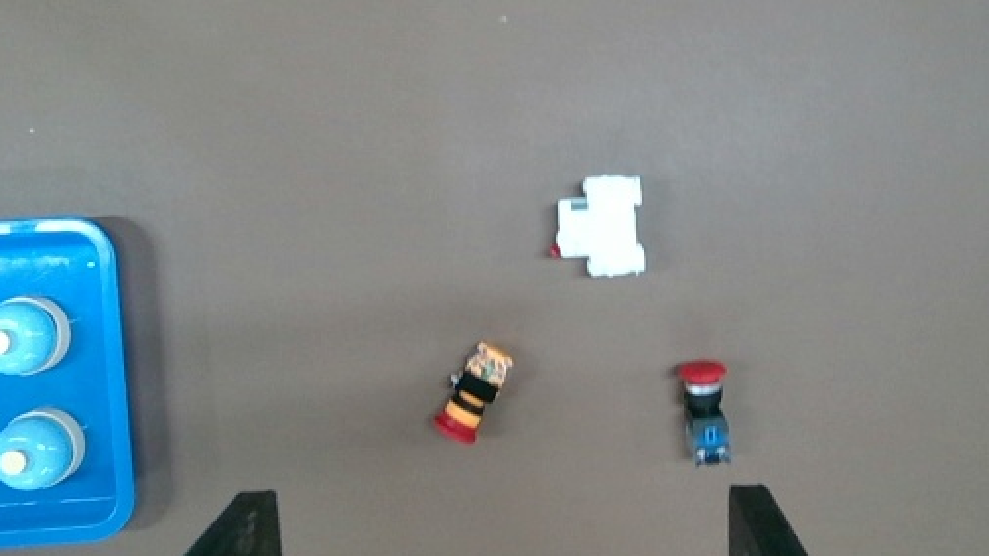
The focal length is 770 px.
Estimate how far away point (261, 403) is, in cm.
63.8
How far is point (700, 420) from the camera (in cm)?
60.6
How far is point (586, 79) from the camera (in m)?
0.63
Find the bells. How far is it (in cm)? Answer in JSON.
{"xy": [22, 334], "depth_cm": 59.5}
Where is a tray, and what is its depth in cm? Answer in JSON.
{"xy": [109, 379], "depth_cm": 60.2}
